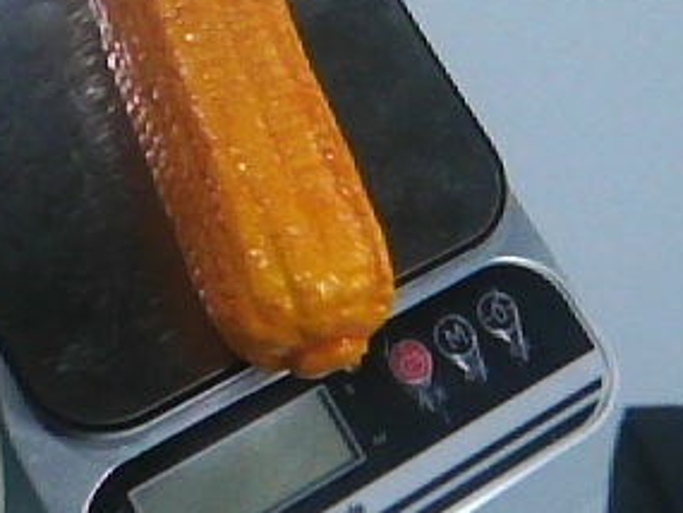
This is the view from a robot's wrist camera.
| sensor-to-pixel [595, 339] distance | 31.6 cm |
| viewer distance to pixel [29, 396] | 25.7 cm |
| pixel [595, 339] ↔ pixel [104, 41] distance | 14.9 cm |
| camera-to-pixel [200, 3] distance | 25.7 cm |
